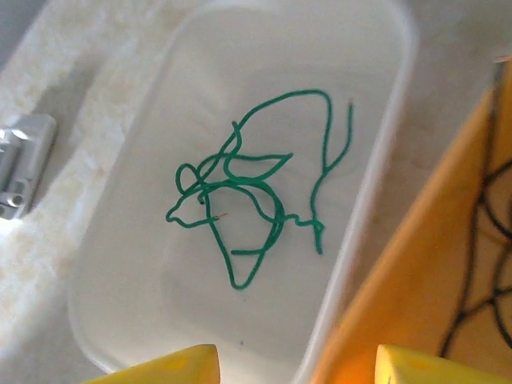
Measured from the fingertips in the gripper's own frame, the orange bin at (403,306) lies 5.9 cm right, 5.7 cm down and 9.4 cm forward.
